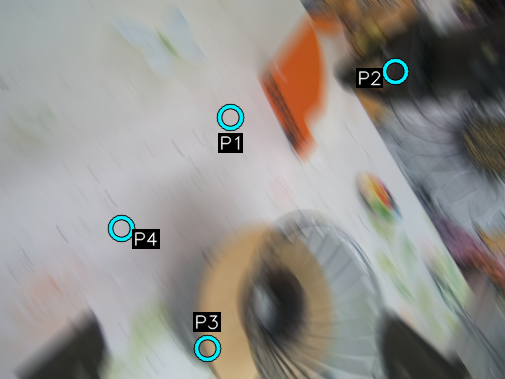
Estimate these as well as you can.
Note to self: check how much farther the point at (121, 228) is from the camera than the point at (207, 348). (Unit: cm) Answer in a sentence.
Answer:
With the point at (207, 348) set to zero depth, the point at (121, 228) sits at 9.1 centimetres.
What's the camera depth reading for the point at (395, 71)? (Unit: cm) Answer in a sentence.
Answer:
The point at (395, 71) has a depth from the camera of 24.8 centimetres.
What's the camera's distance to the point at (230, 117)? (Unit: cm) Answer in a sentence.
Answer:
Along the camera's viewing axis, the point at (230, 117) is 39.3 centimetres out.
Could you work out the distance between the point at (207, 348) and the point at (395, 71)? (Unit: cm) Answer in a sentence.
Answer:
The direct distance between the point at (207, 348) and the point at (395, 71) works out to 25.6 centimetres.
